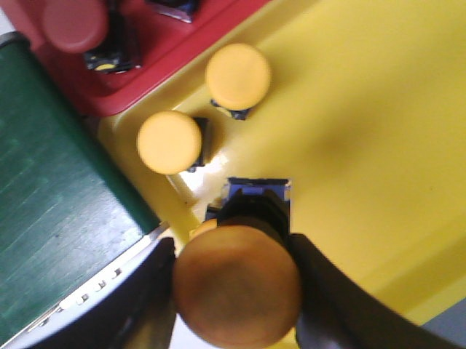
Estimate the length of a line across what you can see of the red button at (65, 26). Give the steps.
Actual size ≈ 3.9 cm
Edges: (42, 26), (108, 26)
Size in the image = 108 - 42 = 66 px
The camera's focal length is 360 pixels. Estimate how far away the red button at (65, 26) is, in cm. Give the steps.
Depth = focal length × actual size / size in the image = 360 × 3.9 / 66 = 21.3 cm
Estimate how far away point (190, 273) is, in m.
0.09
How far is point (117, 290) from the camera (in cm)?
8.2
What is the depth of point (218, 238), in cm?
9.4
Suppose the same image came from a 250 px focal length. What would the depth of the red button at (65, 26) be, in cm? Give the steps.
Depth = focal length × actual size / size in the image = 250 × 3.9 / 66 = 14.8 cm
